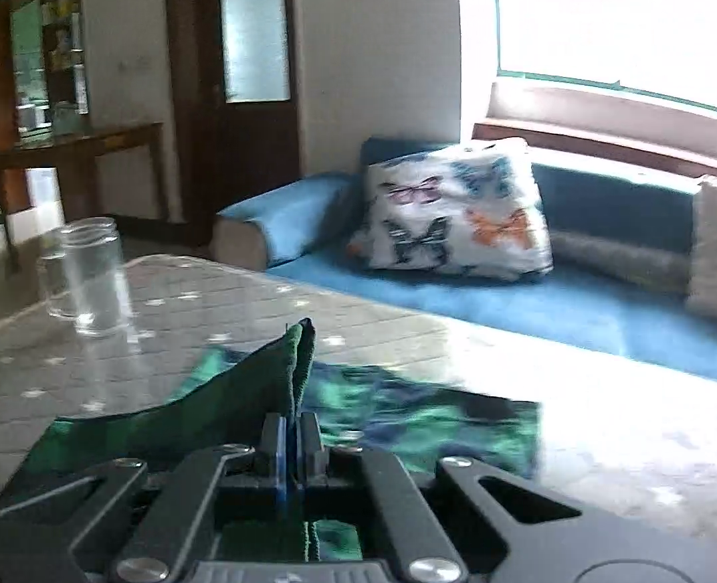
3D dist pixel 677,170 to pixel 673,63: 70 cm
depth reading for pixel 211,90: 269 cm
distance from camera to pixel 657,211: 157 cm
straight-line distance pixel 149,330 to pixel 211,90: 251 cm
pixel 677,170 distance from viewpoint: 182 cm
